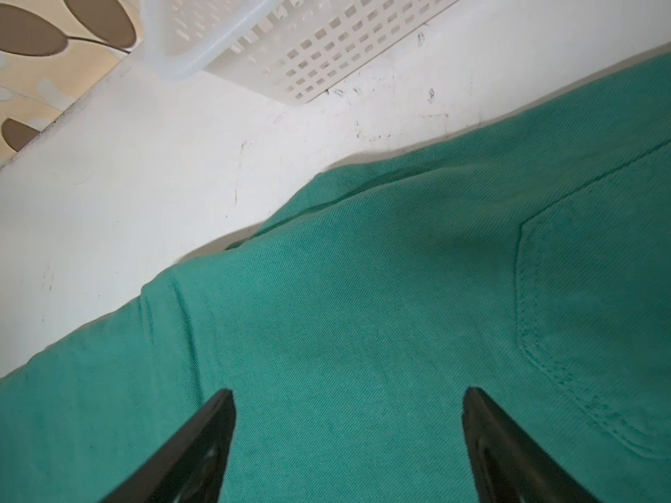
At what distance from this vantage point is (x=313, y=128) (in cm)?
23.2

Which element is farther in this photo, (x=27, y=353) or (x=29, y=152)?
(x=29, y=152)

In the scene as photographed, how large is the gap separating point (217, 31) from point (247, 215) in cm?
13.0

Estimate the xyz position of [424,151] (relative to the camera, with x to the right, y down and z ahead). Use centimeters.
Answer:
(6.0, -6.3, 18.7)

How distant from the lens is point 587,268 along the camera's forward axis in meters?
0.137

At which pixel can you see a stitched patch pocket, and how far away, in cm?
(633, 325), 12.9 cm

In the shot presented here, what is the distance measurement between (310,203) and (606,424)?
0.207 m

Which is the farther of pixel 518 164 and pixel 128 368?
pixel 128 368

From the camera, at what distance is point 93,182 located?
0.377 m

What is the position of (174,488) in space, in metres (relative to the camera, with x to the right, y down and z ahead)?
(-0.036, 0.050, 0.066)

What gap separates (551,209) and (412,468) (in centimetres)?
15.5

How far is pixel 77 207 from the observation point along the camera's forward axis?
0.383m

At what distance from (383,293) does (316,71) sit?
15.4 cm

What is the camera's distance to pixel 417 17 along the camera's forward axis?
184 millimetres

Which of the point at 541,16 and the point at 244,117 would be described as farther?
the point at 244,117

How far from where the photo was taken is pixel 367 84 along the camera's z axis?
217 millimetres

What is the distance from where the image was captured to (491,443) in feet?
0.249

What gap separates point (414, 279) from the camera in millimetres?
177
